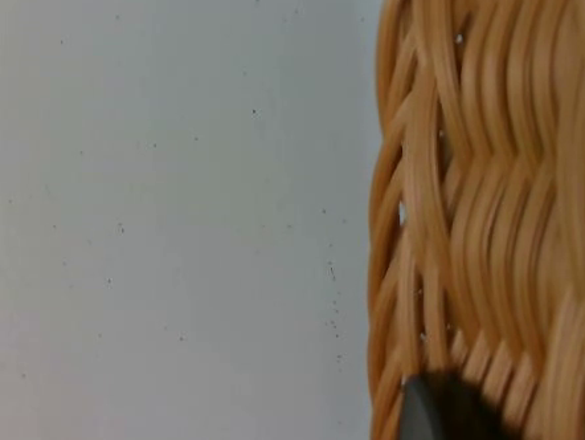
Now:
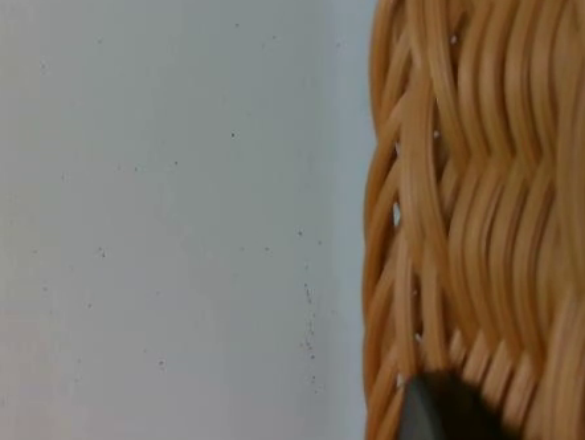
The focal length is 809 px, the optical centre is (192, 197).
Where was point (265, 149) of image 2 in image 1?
[286, 125]
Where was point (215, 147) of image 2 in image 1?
[234, 124]
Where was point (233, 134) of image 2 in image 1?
[253, 111]
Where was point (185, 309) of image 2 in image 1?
[205, 287]
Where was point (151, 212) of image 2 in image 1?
[169, 189]
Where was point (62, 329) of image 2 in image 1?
[81, 305]
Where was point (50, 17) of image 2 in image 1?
out of view
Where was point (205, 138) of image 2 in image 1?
[224, 115]
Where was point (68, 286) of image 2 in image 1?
[86, 263]
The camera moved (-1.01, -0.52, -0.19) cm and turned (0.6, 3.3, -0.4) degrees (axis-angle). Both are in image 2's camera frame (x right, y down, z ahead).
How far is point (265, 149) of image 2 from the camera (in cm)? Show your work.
Same point in image 1: (286, 125)
Lens distortion: small
With the camera's turn undone = (286, 125) rotated by (-0.6, -3.3, 0.4) degrees = (239, 134)
Shift in x = 239 − 265 = -26 px
Pixels from centre = 239 − 192 = 47 px
Depth = (focal length × move right − pixels from centre × move ahead) / shift = (809 × (-1.01) − 47 × (-0.19)) / (-26) = (-817.09 − (-8.93)) / (-26) = -808.16 / (-26) = 31.1 cm
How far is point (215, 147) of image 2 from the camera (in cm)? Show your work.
Same point in image 1: (234, 124)
Lens distortion: small
With the camera's turn undone = (234, 124) rotated by (-0.6, -3.3, 0.4) degrees = (188, 133)
Shift in x = 188 − 215 = -27 px
Pixels from centre = 188 − 192 = -4 px
Depth = (focal length × move right − pixels from centre × move ahead) / shift = (809 × (-1.01) − (-4) × (-0.19)) / (-27) = (-817.09 − 0.76) / (-27) = -817.85 / (-27) = 30.3 cm
